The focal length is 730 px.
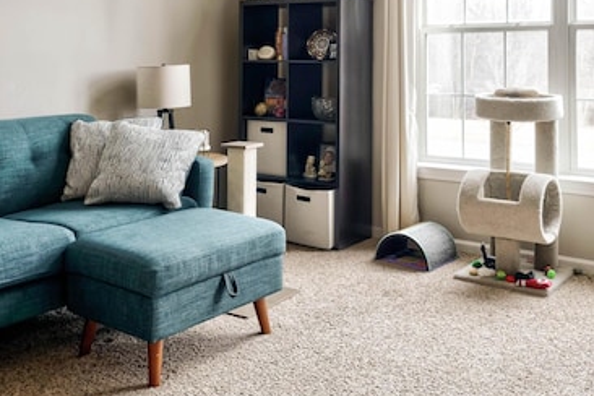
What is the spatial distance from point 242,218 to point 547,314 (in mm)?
1402

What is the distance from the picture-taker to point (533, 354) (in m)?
2.75

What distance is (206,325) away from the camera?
3152 millimetres

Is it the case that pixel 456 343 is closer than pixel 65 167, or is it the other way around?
pixel 456 343

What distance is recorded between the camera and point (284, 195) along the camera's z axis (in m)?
4.43

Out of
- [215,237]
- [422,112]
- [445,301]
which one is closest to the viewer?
[215,237]

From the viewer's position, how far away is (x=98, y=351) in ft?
9.55

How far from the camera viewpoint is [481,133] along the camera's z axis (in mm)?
4223

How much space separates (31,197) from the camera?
3.37m

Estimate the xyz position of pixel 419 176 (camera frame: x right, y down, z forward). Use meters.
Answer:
(0.74, -0.13, 4.36)

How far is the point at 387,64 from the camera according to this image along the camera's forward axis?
4228mm

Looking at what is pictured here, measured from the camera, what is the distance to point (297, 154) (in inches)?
180

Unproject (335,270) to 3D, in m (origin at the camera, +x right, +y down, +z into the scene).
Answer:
(0.21, 0.38, 3.91)

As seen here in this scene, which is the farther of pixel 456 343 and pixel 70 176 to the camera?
pixel 70 176

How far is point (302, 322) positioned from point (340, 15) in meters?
1.83

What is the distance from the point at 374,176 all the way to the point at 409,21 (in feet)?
3.22

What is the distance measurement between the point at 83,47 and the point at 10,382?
6.34 feet

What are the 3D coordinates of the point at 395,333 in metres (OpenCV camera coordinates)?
(0.40, 0.55, 3.00)

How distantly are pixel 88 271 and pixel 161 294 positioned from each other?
36 centimetres

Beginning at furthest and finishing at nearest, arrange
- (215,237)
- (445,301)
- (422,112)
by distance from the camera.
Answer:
(422,112) > (445,301) > (215,237)

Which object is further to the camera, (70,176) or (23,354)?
(70,176)

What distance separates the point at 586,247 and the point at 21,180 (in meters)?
2.80

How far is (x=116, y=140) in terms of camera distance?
3398 millimetres
